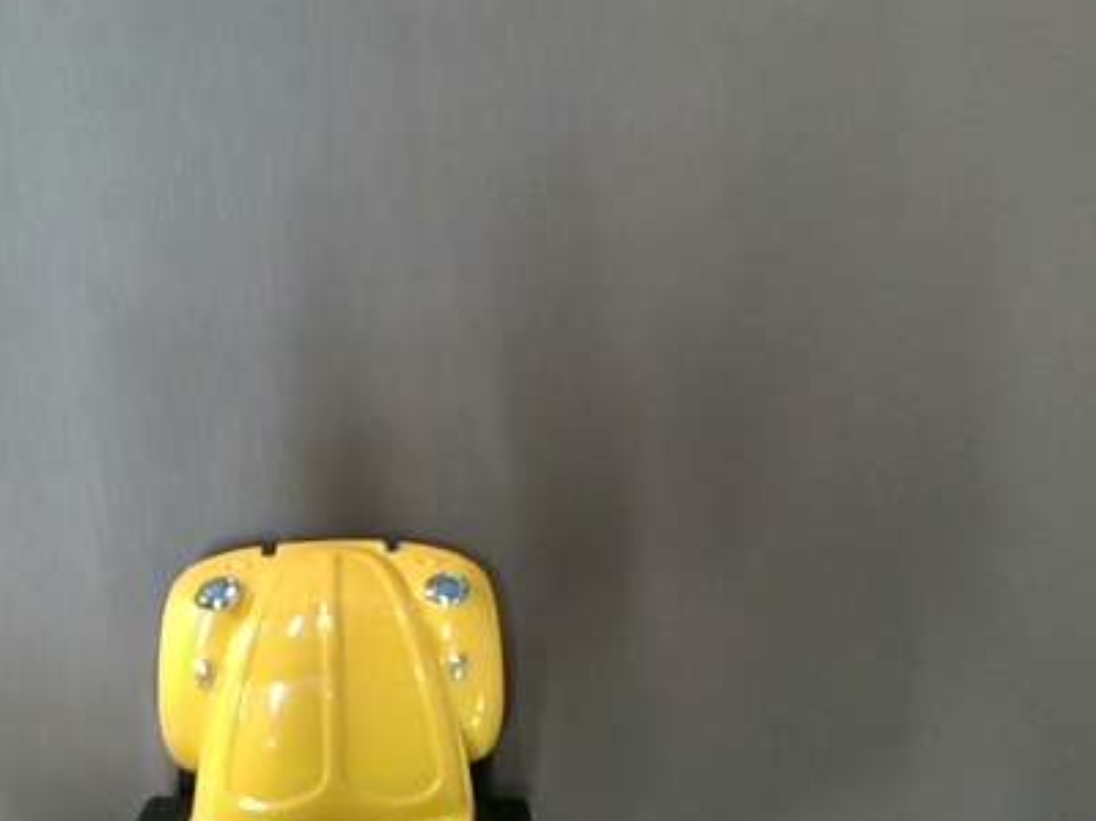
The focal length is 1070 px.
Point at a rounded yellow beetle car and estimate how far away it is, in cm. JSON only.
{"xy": [328, 679], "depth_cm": 13.0}
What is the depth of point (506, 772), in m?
0.162
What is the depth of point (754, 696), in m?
0.162
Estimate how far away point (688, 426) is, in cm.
15.7
